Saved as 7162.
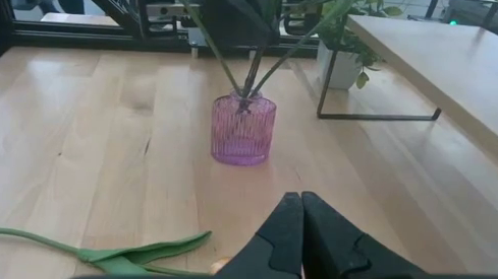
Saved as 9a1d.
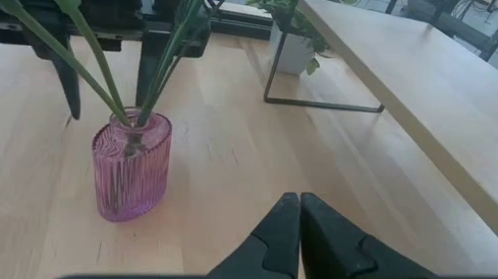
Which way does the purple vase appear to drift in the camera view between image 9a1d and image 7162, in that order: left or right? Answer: right
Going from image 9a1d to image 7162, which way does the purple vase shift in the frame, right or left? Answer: right
